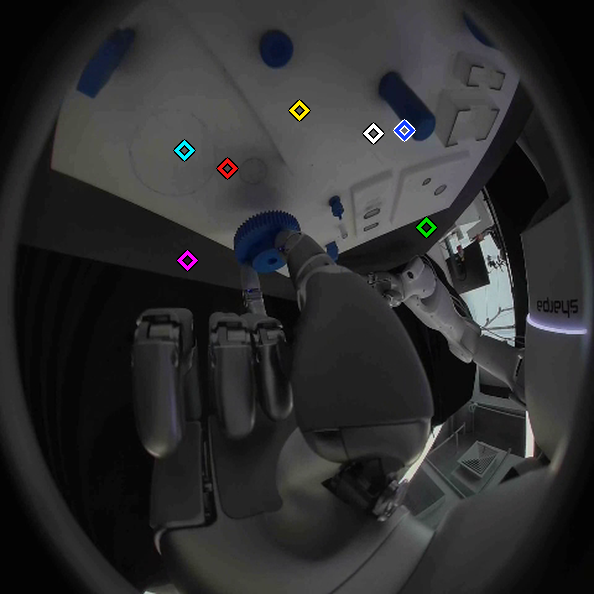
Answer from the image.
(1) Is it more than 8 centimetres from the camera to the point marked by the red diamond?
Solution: Yes.
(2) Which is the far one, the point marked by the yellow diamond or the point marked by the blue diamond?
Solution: The point marked by the blue diamond.
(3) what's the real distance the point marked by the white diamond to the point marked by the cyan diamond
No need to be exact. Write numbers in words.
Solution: Fifteen centimetres.
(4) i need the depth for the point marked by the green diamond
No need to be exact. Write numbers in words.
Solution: Thirty-two centimetres.
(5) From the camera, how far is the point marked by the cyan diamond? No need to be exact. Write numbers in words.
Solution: Eight centimetres.
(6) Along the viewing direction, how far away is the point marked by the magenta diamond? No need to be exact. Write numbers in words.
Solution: Twenty centimetres.
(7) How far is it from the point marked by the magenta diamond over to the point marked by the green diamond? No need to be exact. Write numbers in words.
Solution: Fifty centimetres.
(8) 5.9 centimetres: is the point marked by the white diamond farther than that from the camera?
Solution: Yes.
